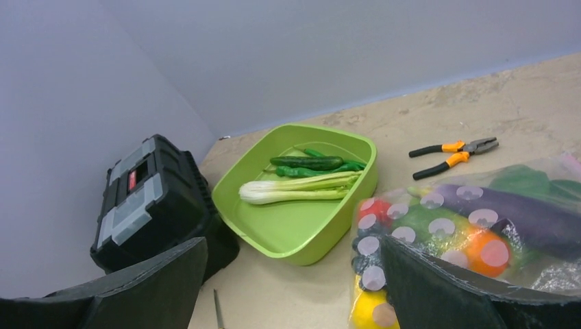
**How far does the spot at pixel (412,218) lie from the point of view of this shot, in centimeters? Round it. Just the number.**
34

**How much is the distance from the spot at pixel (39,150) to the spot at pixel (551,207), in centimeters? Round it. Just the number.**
97

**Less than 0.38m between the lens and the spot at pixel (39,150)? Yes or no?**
No.

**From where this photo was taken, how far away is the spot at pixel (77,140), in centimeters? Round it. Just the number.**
78

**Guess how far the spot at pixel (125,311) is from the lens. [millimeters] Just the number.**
73

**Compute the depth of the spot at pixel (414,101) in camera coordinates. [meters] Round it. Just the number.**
0.68

